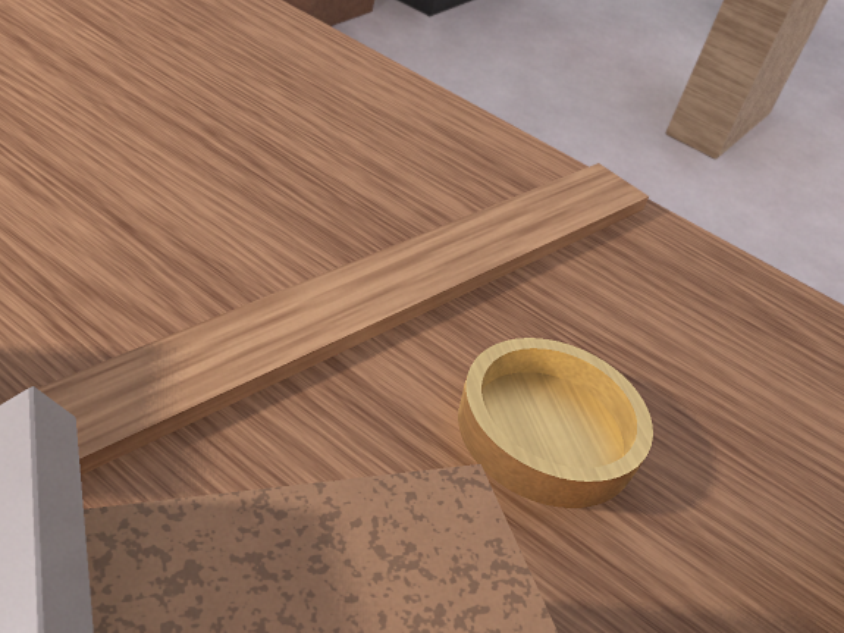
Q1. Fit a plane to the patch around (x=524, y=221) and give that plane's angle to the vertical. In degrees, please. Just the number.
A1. 90

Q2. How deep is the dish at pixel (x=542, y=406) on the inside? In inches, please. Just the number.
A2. 0.4

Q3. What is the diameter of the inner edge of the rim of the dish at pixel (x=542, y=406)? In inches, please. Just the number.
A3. 1.7

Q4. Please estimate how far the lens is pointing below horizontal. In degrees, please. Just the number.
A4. 40

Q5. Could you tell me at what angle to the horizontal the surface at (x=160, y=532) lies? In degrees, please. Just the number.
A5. 0

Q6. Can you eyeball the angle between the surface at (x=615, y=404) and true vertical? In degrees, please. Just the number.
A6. 4

